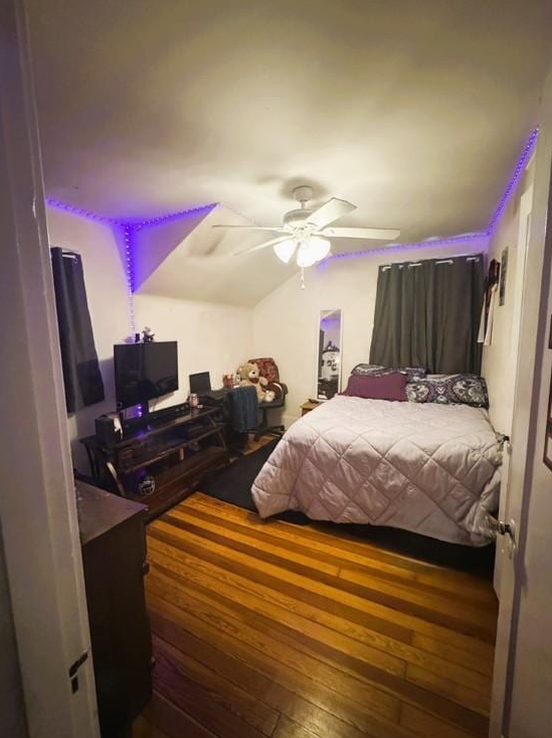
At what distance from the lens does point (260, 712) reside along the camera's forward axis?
1174 mm

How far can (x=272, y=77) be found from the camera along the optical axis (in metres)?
1.17

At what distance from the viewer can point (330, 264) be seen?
4.04m

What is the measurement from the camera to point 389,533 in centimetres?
210

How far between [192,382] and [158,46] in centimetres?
280

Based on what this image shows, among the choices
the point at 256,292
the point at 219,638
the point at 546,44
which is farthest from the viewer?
the point at 256,292

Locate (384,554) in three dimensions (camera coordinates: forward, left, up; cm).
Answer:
(202, -70, -120)

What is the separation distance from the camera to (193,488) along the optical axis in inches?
109

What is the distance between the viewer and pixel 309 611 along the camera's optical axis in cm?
161

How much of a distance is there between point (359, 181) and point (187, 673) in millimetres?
2742

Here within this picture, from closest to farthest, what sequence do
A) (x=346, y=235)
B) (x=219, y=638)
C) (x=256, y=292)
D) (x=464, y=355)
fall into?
(x=219, y=638)
(x=346, y=235)
(x=464, y=355)
(x=256, y=292)

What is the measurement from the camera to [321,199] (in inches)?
89.1

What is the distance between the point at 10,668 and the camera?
51 centimetres

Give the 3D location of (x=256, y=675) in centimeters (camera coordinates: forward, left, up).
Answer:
(130, 8, -129)

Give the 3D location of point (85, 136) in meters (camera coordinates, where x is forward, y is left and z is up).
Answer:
(1.46, 0.90, 1.10)

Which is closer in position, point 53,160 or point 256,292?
point 53,160

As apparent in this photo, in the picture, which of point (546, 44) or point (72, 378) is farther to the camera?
point (72, 378)

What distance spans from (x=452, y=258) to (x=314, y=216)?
2.21 metres

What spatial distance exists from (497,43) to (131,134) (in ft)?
4.88

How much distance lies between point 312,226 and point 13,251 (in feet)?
6.24

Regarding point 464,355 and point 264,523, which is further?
point 464,355

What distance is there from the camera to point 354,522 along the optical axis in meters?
2.14

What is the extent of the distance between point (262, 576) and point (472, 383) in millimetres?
2529
